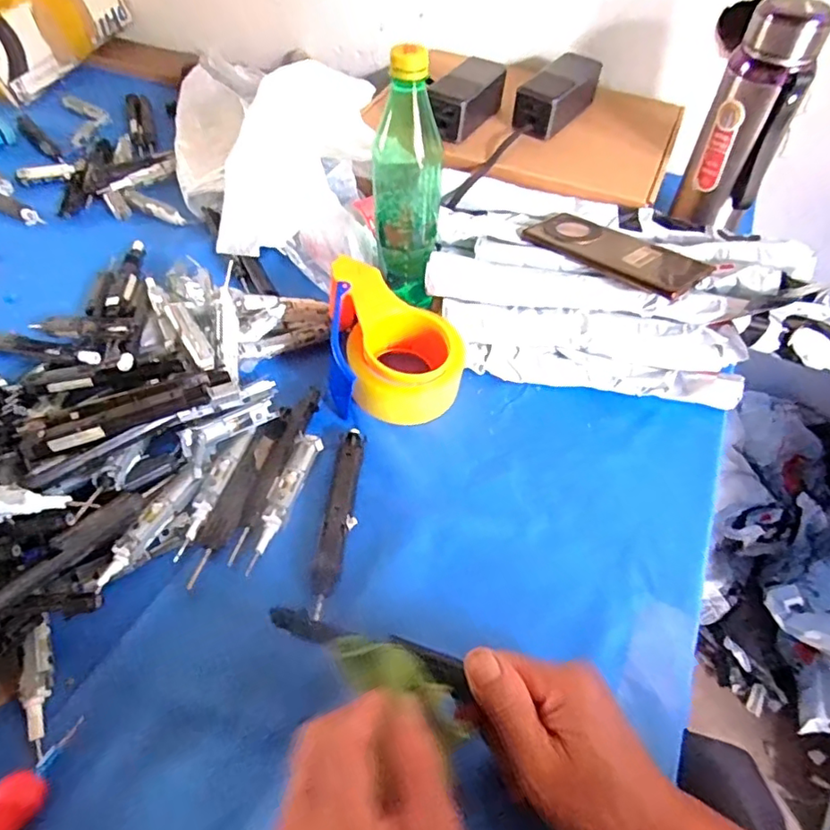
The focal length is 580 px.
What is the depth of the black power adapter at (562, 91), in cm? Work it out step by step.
Opposite edges: (514, 128), (600, 62)
Physical span across the view ~ 13.3 cm
Span in the image = sqrt((600 - 514)**2 + (128 - 62)**2) = 108 px
Distance from the camera = focal length * physical span / span in the image = 580 * 13.3 / 108 = 71.4 cm
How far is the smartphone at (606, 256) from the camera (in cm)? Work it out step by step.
Opposite edges: (531, 225), (695, 285)
Physical span across the view ~ 16.4 cm
Span in the image = sqrt((695 - 531)**2 + (285 - 225)**2) = 175 px
Distance from the camera = focal length * physical span / span in the image = 580 * 16.4 / 175 = 54.4 cm
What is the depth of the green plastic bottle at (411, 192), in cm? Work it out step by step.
Opposite edges: (410, 44), (408, 303)
Physical span across the view ~ 23.3 cm
Span in the image = sqrt((410 - 408)**2 + (303 - 44)**2) = 259 px
Distance from the camera = focal length * physical span / span in the image = 580 * 23.3 / 259 = 52.2 cm
